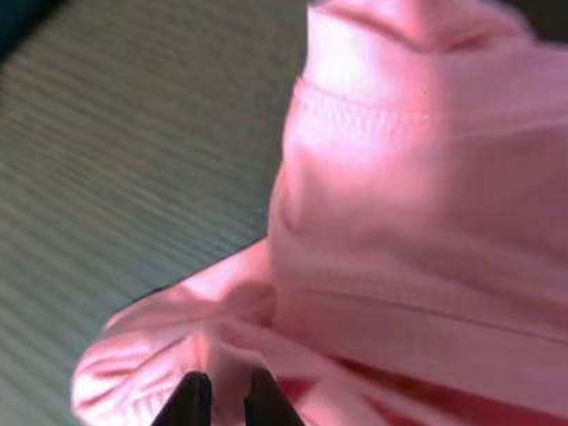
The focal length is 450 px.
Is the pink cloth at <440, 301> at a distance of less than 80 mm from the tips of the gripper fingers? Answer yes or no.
yes
